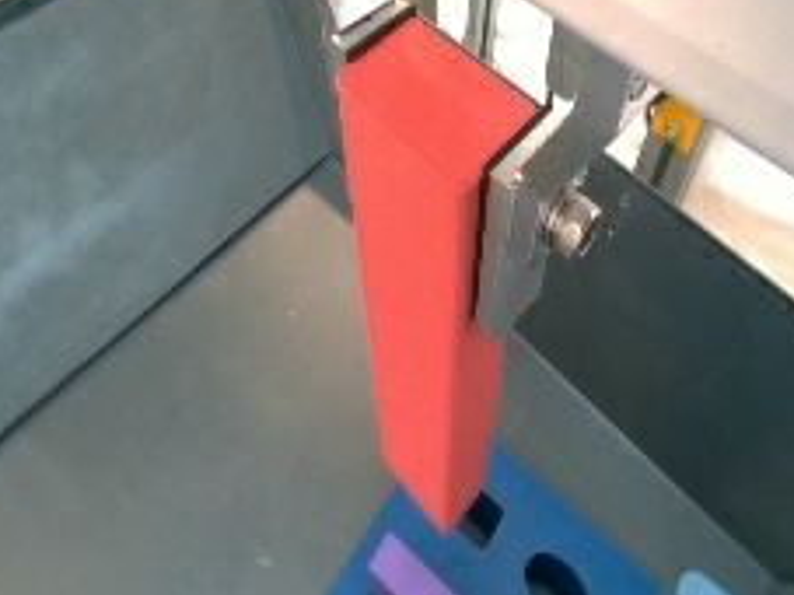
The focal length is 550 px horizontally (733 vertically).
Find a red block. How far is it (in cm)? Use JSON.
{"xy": [421, 120], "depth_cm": 11.4}
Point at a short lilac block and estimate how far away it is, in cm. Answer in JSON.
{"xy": [407, 586], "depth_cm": 31.1}
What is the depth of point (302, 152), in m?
0.582
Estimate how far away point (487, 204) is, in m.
0.111
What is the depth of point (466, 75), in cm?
11.9
